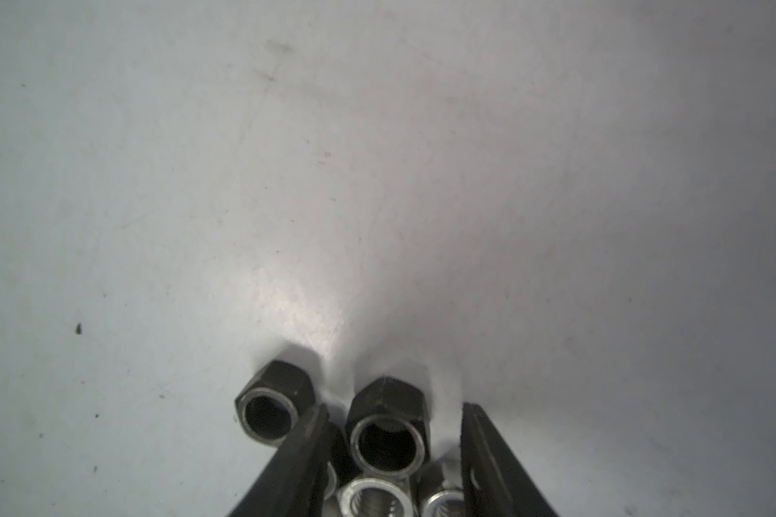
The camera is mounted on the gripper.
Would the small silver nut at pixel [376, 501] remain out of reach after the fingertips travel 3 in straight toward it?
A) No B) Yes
A)
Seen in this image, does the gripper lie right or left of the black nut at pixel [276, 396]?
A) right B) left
A)
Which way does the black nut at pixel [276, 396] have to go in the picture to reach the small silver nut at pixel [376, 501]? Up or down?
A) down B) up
A)
